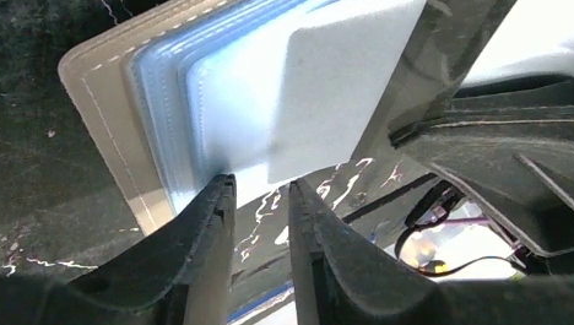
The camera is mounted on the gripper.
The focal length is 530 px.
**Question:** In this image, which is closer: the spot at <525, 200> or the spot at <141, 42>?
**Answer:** The spot at <141, 42>.

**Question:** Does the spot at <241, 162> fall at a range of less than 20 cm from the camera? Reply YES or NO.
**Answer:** YES.

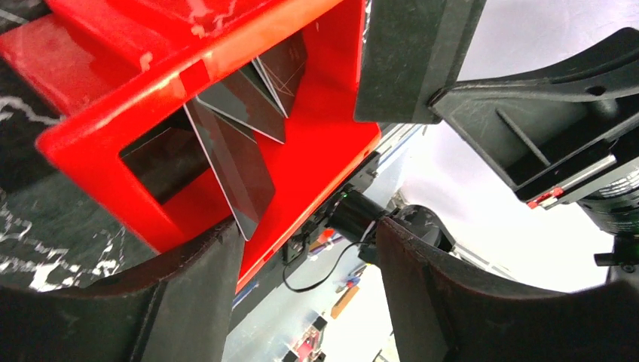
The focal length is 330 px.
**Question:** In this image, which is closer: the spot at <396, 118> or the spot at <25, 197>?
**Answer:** The spot at <25, 197>.

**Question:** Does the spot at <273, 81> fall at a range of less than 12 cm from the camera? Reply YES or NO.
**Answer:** NO.

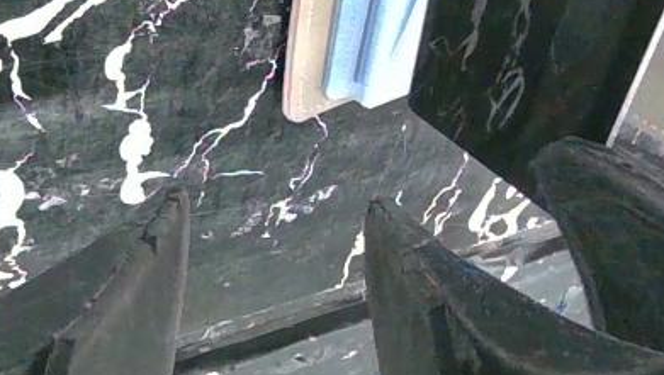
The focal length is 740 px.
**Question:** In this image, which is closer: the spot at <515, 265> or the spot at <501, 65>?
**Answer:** The spot at <501, 65>.

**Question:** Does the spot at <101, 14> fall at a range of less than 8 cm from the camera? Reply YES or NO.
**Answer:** NO.

